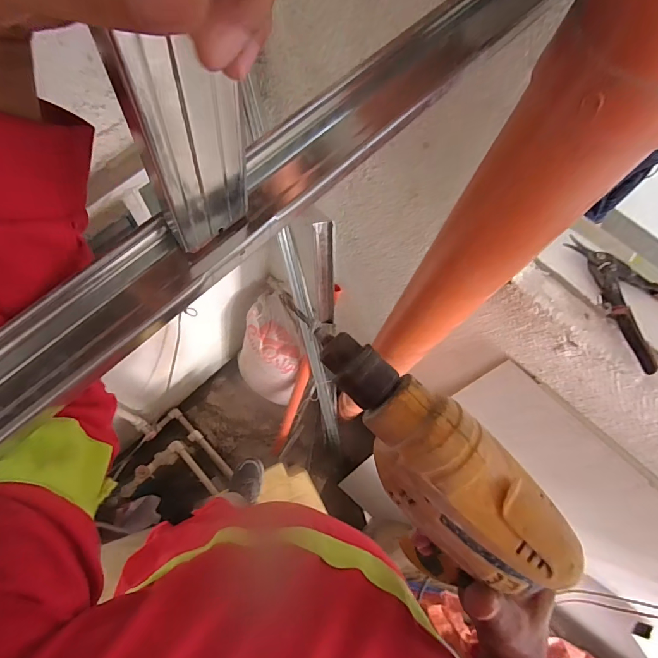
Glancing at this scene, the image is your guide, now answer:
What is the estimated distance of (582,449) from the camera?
2.685 ft

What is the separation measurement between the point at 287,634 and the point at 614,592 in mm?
1282

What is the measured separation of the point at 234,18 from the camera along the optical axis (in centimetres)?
11.6

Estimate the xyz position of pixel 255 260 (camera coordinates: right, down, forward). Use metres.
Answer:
(-0.285, -0.250, 1.463)

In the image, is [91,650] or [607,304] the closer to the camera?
[91,650]

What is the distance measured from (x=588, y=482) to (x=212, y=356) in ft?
4.616

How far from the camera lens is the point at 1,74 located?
0.465 ft

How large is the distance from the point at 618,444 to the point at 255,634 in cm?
78.6

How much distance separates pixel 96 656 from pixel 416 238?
2.457ft

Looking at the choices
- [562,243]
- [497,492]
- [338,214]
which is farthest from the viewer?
[338,214]

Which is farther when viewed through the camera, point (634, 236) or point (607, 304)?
point (634, 236)

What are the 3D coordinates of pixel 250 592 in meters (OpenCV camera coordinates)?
(-0.047, 0.155, 0.221)

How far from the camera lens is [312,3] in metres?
0.594

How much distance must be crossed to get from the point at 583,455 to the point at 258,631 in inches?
32.94

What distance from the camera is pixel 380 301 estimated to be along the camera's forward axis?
102.7 cm

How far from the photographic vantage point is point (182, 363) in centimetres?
160.1

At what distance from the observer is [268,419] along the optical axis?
1873mm

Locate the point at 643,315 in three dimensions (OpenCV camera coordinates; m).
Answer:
(0.469, -0.016, 0.653)

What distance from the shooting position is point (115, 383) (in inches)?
51.35

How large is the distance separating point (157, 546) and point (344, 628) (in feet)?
0.911

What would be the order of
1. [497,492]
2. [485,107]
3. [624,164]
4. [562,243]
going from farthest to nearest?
[562,243] → [485,107] → [624,164] → [497,492]

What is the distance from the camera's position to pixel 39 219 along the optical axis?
172mm

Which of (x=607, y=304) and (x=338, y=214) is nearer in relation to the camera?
(x=607, y=304)
